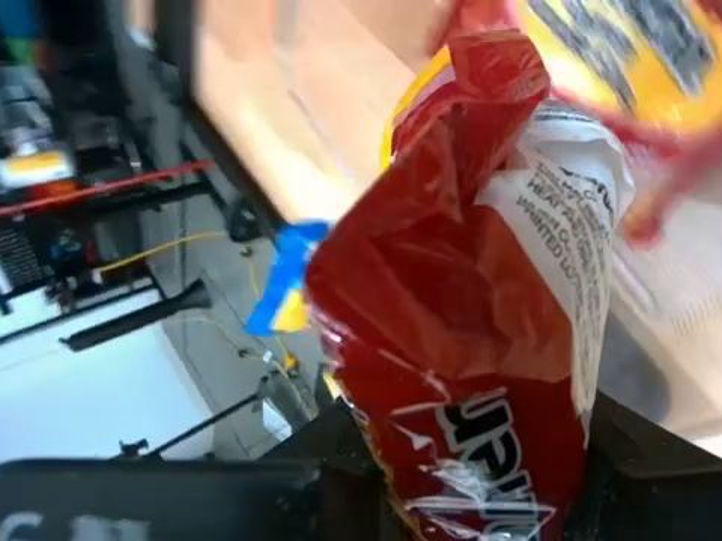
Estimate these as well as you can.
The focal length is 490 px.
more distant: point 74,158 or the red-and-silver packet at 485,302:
Point 74,158.
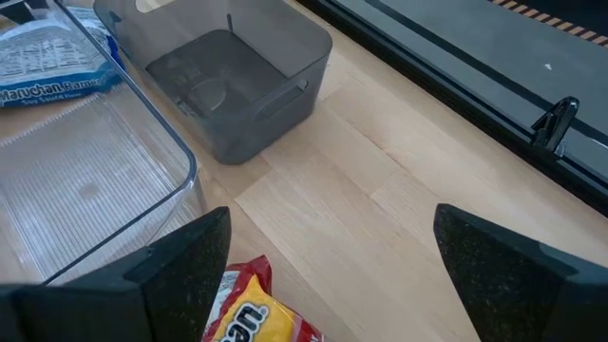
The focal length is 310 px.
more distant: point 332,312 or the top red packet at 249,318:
Point 332,312.
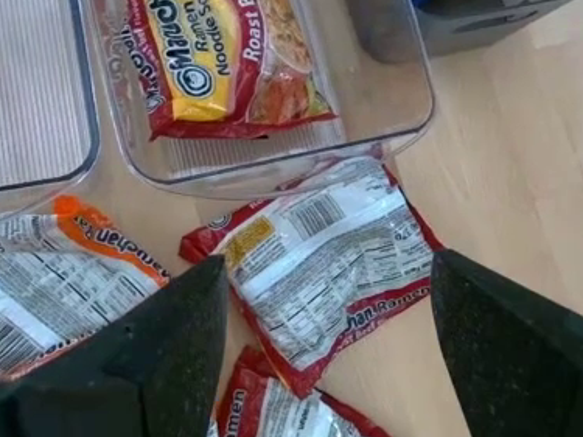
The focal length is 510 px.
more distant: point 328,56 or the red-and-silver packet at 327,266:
Point 328,56.
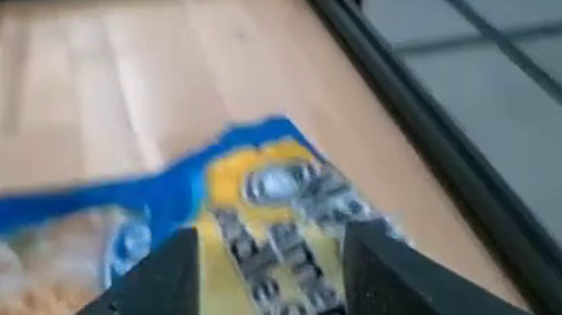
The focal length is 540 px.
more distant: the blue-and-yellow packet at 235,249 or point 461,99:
Point 461,99.
